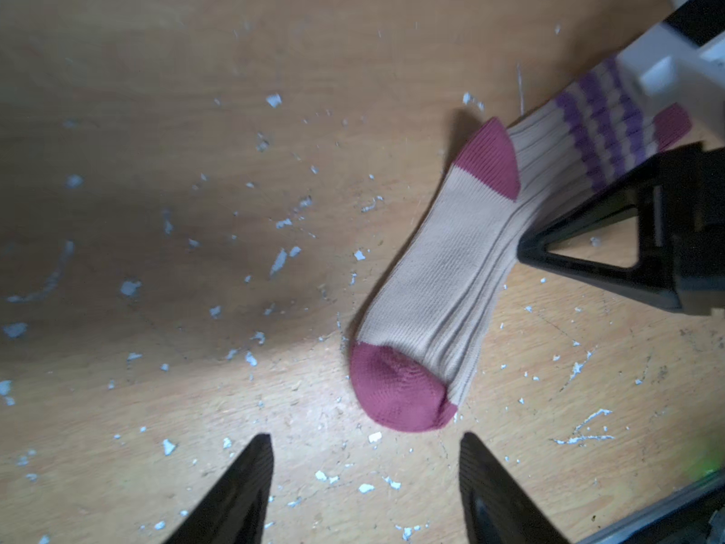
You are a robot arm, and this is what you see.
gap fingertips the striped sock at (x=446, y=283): 12.0 cm
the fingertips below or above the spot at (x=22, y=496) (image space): above
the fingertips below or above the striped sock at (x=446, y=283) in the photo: below
